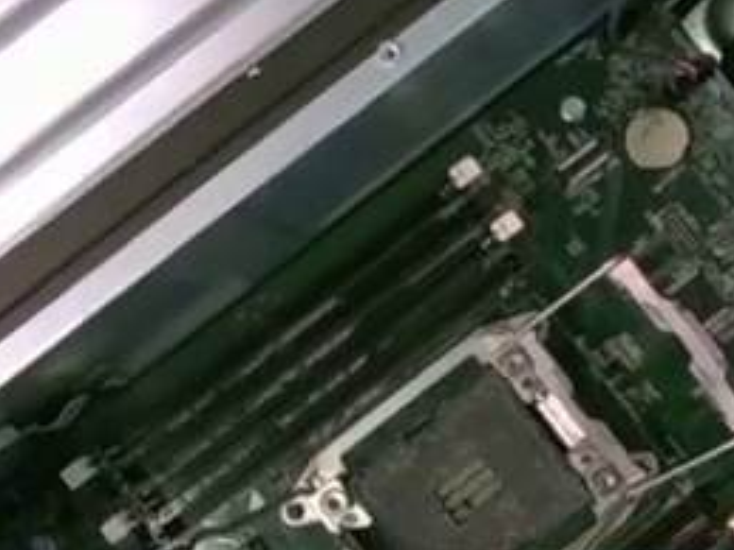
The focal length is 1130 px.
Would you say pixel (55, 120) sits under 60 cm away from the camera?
Yep

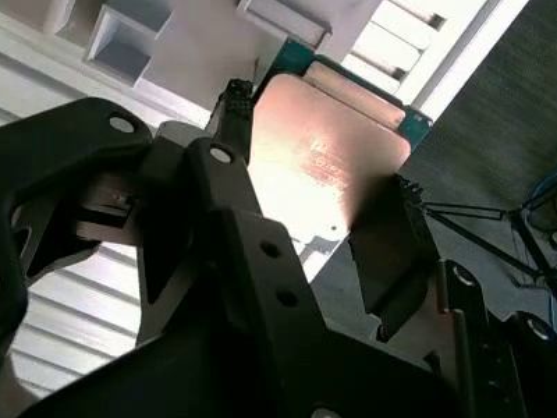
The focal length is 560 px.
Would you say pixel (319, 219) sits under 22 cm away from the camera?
Yep

